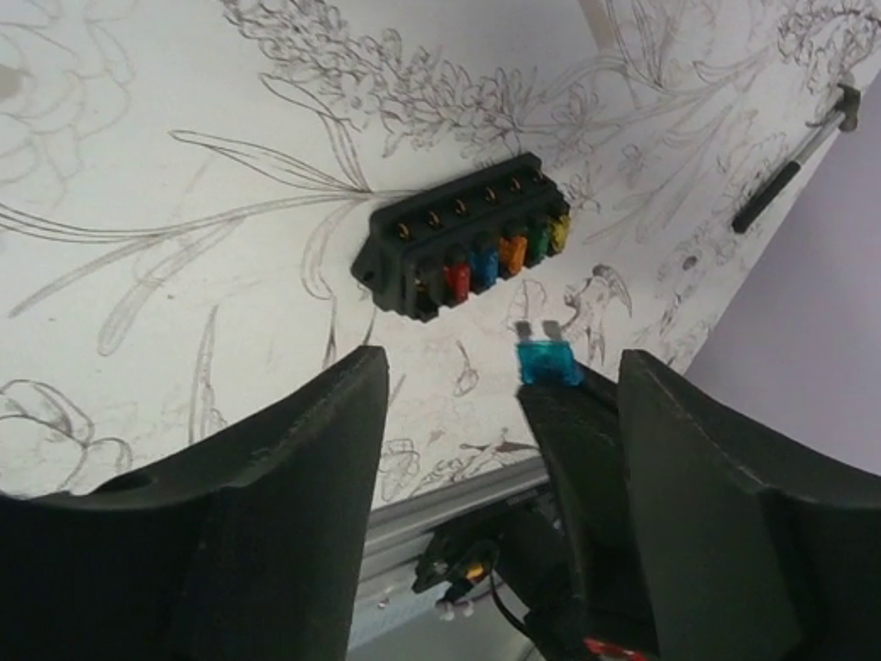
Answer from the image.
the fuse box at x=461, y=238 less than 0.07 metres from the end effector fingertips No.
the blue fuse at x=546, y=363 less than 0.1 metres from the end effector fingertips Yes.
